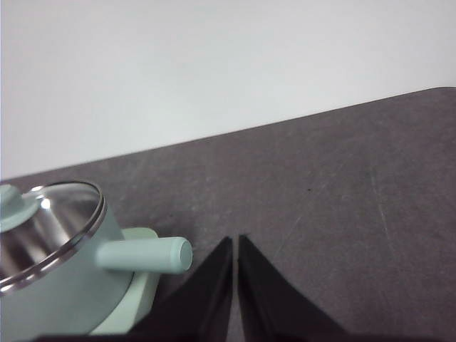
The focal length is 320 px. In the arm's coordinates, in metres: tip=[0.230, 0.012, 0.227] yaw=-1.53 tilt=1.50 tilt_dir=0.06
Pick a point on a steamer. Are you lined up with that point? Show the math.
Steamer: at (65, 285)
Where the gripper would land, going straight down: below the image
Error right in the image ≈ -0.170 m
Error up in the image ≈ 0.103 m
Image right, in the arm's axes = (cos(yaw), sin(yaw)) = (cos(-1.53), sin(-1.53)) = (0.041, -0.999)
Image up, in the arm's axes = (-sin(yaw), cos(yaw)) = (0.999, 0.041)
Move = error right * image right + error up * image up = -0.170 * (0.041, -0.999) + 0.103 * (0.999, 0.041) = (0.096, 0.174) m
Target = tip + move = (0.230, 0.012) + (0.096, 0.174) = (0.326, 0.186) m
Distance to move = sqrt(0.096^2 + 0.174^2) = 0.199 m
Lined up (within 0.02 m)? 0.199 >= 0.02, so no
